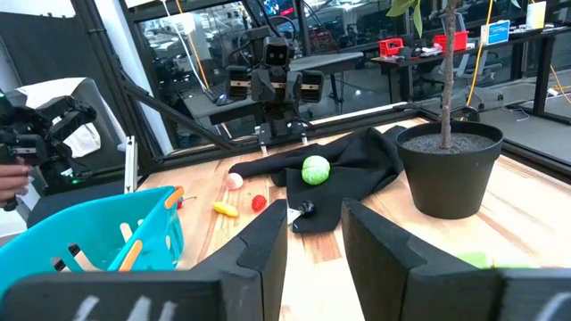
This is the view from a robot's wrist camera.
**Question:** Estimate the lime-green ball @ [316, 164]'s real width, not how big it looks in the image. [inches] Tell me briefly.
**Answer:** The lime-green ball @ [316, 164] is roughly 1.8 in across.

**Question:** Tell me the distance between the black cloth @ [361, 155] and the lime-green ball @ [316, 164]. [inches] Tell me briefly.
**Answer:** The straight-line distance between the black cloth @ [361, 155] and the lime-green ball @ [316, 164] is 3.7 in.

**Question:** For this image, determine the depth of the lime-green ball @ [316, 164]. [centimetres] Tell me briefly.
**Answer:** The lime-green ball @ [316, 164] has a depth from the camera of 50.6 cm.

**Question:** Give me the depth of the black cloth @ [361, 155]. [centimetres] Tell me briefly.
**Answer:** The depth of the black cloth @ [361, 155] is 53.8 cm.

